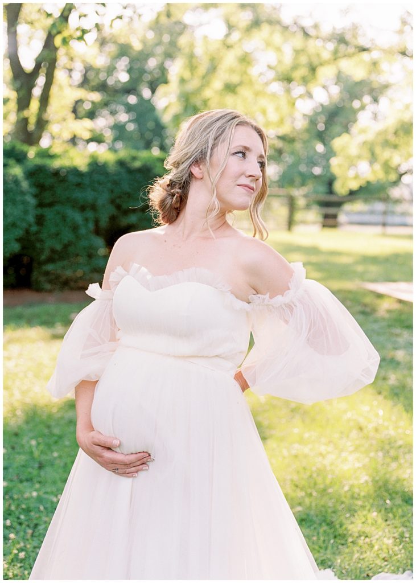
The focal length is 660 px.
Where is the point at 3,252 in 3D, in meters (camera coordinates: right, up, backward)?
(-3.28, 0.63, -10.67)

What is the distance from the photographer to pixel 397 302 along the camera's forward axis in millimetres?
10992

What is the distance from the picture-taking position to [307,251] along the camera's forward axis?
1950 centimetres

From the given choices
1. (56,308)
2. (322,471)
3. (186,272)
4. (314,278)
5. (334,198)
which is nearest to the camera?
(186,272)

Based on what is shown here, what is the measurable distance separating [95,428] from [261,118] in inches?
625

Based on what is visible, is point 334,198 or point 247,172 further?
point 334,198

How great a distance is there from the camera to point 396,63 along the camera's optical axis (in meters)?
16.4

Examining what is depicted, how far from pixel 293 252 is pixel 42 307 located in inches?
393

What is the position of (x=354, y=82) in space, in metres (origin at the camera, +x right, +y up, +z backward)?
(7.66, 10.91, -34.62)

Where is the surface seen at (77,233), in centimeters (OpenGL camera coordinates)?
(-226, 100, -1152)

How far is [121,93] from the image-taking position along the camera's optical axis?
3497 centimetres

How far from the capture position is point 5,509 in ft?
13.6

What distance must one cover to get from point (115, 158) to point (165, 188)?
1004cm

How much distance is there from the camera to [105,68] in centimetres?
3203

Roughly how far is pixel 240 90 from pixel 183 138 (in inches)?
588

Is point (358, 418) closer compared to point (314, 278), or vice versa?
point (358, 418)

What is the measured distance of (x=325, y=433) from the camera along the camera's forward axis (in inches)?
215

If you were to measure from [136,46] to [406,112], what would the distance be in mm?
9116

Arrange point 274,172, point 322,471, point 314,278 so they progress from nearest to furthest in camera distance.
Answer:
1. point 322,471
2. point 314,278
3. point 274,172

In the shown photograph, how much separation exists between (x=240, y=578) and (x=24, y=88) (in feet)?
45.5

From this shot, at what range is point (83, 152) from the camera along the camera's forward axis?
40.3 ft

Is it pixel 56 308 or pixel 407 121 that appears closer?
pixel 56 308

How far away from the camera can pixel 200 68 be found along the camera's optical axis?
16.5m
